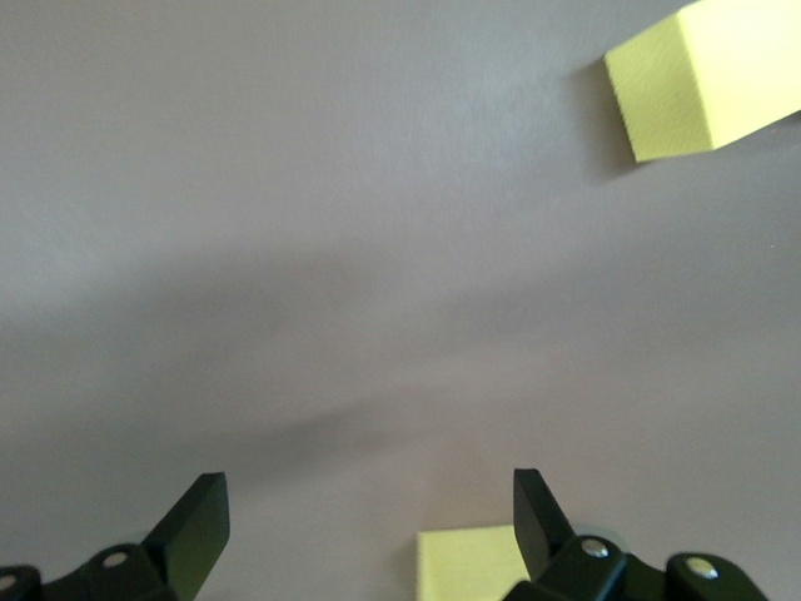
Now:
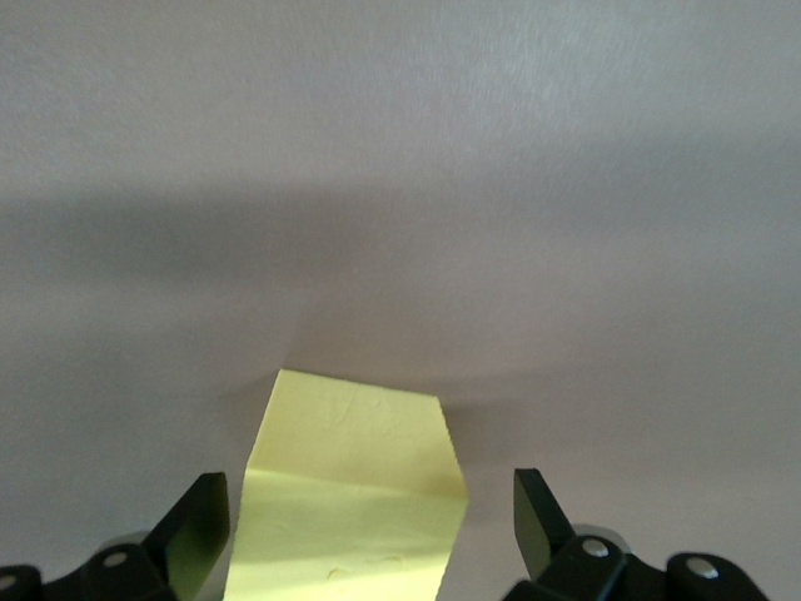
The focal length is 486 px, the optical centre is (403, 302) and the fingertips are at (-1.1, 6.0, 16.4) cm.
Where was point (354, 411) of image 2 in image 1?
[474, 552]
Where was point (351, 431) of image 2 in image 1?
[477, 568]
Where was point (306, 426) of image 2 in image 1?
[447, 572]
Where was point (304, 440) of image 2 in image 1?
[454, 581]
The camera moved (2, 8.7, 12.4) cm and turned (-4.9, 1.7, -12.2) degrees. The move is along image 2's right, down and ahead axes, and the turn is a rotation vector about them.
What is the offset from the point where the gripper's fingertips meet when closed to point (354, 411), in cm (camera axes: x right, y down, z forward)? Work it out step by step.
Match in image 1: (474, 552)
Lens distortion: small
With the camera's turn undone = (474, 552) rotated by (4.9, -1.7, 12.2) degrees = (409, 509)
Disparity in y = 509 - 411 = 98 px
Pixels from centre = 509 - 302 = 207 px
Depth = (focal length * move down - pixels from centre * move ahead) / disparity = (486 * 8.7 - 207 * 12.4) / 98 = (4228.2 - 2566.8) / 98 = 1661.4 / 98 = 17.0 cm
Right of the camera = (x - centre x) * depth / focal length = (354 - 403) * 17.0 / 486 = -1.7 cm
Down from the camera = (y - centre y) * depth / focal length = (411 - 302) * 17.0 / 486 = 3.8 cm
From the fingertips = (right, down, depth) - fingertips = (-1.7, 3.8, 17.0) - (-1.1, 6.0, 16.4) = (-0.6, -2.2, 0.6) cm
Would closing now pinch that exact spot? no
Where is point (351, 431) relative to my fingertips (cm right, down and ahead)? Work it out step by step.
Match in image 1: (477, 568)
Lens distortion: small
With the camera's turn undone = (477, 568) rotated by (4.9, -1.7, 12.2) degrees = (409, 524)
Disparity in y = 524 - 431 = 93 px
Pixels from centre = 524 - 302 = 222 px
Depth = (focal length * move down - pixels from centre * move ahead) / disparity = (486 * 8.7 - 222 * 12.4) / 93 = (4228.2 - 2752.8) / 93 = 1475.4 / 93 = 15.9 cm
Right of the camera = (x - centre x) * depth / focal length = (351 - 403) * 15.9 / 486 = -1.7 cm
Down from the camera = (y - centre y) * depth / focal length = (431 - 302) * 15.9 / 486 = 4.2 cm
From the fingertips = (right, down, depth) - fingertips = (-1.7, 4.2, 15.9) - (-1.1, 6.0, 16.4) = (-0.6, -1.8, -0.5) cm
Would closing now pinch that exact spot? maybe
